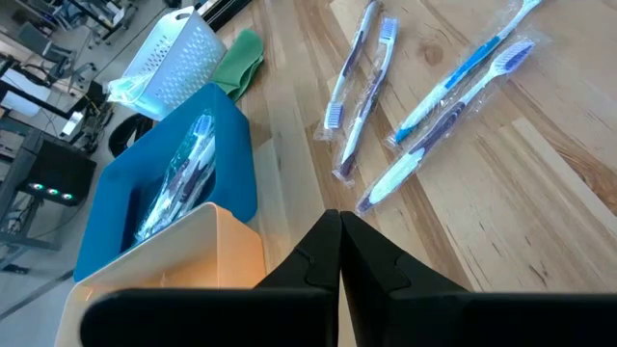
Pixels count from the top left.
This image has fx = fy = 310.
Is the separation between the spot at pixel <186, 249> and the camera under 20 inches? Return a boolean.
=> True
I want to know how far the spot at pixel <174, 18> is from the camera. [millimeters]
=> 573 millimeters
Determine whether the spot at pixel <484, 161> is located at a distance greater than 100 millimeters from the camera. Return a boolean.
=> True
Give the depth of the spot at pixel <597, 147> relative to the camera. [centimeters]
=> 19.4 centimeters
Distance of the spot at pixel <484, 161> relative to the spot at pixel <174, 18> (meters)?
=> 0.585 meters
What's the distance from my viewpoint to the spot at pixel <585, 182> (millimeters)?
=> 190 millimeters
